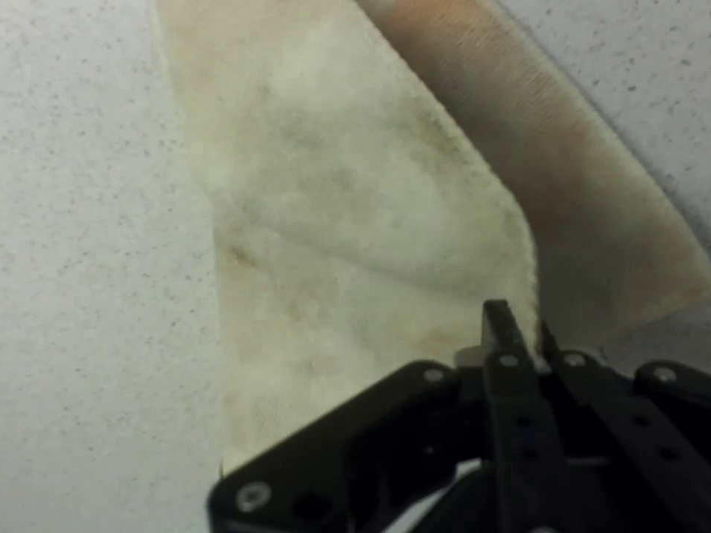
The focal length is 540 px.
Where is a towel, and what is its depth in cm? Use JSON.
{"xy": [425, 183], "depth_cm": 20.8}
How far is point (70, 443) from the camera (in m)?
0.32
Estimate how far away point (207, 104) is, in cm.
22.7
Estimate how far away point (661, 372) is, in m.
0.12
